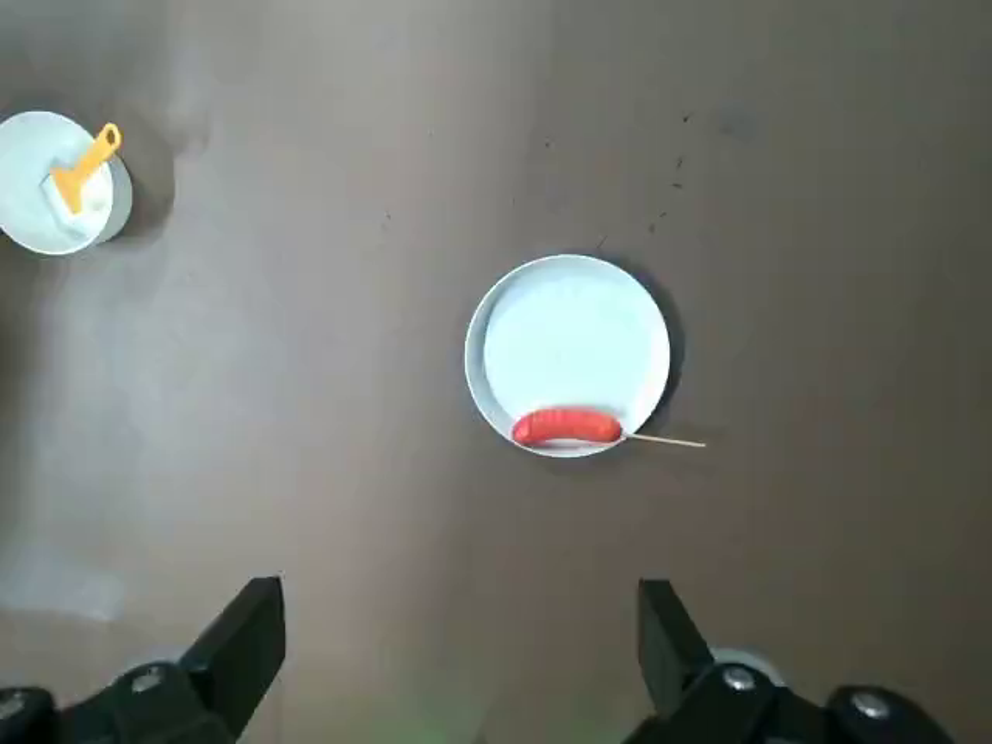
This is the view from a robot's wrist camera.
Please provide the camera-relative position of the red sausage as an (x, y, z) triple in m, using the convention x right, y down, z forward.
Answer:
[0.043, 0.046, 0.540]
